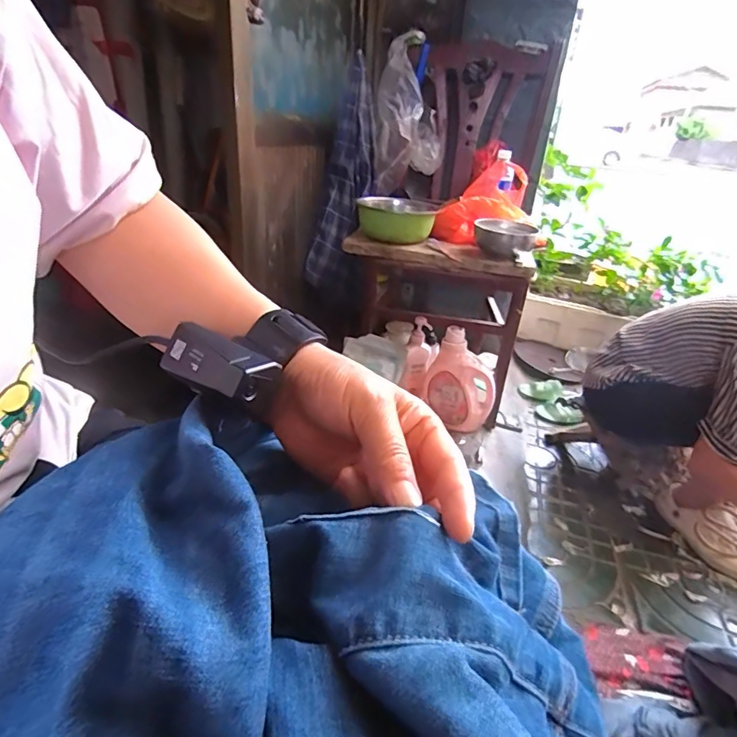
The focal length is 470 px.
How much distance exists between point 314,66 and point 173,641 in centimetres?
129.7

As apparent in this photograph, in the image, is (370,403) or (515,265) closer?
(370,403)

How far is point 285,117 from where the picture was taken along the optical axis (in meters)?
1.06

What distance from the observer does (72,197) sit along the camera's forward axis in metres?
0.28

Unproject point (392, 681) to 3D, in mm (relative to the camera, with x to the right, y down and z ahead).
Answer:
(8, 108, 161)

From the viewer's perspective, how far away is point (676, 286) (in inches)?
70.79

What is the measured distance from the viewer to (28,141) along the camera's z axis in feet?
0.73

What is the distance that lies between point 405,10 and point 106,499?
1.68m

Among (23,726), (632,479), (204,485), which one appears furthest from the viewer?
(632,479)

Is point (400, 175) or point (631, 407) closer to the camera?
point (631, 407)

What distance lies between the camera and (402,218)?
1.06 metres

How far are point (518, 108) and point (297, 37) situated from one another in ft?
2.27

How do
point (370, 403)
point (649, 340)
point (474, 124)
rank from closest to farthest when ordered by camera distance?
point (370, 403) < point (649, 340) < point (474, 124)

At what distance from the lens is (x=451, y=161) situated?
1.40 metres

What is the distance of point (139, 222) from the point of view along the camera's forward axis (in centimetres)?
30.8

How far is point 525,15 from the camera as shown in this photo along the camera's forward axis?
1209mm

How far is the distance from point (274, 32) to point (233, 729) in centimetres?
117.8

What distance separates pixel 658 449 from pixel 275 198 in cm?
114.8

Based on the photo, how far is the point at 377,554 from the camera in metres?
0.21

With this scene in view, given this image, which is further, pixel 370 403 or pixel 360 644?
pixel 370 403

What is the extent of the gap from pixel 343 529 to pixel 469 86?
4.694 ft

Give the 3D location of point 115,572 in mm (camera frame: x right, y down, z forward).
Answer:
(-84, 68, 155)

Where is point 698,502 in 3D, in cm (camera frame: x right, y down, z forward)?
(72.0, 29.3, 101.8)
